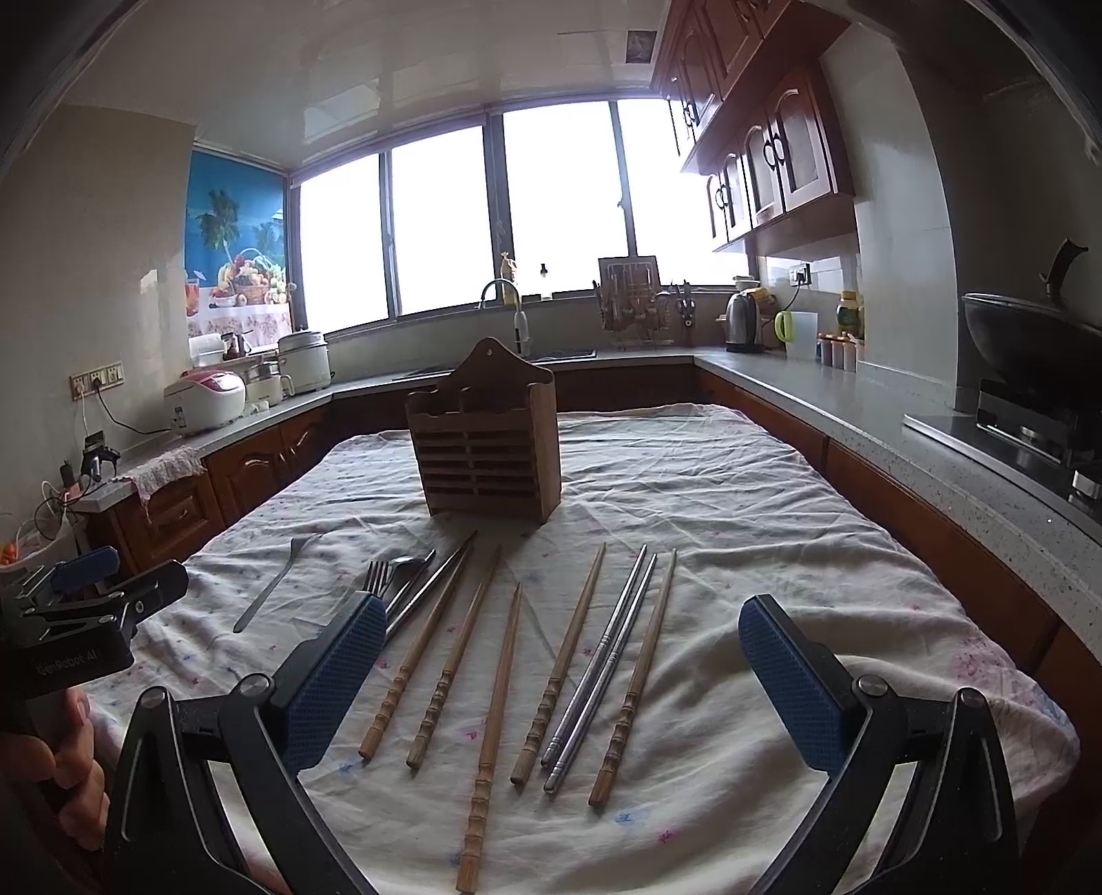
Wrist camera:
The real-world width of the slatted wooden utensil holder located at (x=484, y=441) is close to 16 centimeters.
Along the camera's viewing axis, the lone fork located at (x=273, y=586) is 33 centimeters out.
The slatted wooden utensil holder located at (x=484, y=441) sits 42 centimeters from the camera.
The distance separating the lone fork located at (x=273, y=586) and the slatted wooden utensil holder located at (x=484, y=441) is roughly 26 centimeters.
